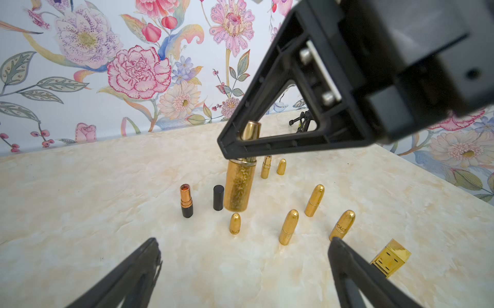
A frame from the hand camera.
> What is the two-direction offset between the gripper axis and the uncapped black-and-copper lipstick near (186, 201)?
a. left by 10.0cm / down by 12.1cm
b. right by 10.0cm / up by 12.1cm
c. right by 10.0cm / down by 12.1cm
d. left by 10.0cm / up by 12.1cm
a
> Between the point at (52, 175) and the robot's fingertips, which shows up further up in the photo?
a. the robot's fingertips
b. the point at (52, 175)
b
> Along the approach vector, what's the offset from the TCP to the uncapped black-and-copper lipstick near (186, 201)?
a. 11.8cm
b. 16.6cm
b
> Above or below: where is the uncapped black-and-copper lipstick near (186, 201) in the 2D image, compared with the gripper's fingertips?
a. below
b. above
b
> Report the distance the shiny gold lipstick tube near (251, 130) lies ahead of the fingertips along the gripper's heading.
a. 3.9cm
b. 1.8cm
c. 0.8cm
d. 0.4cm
a
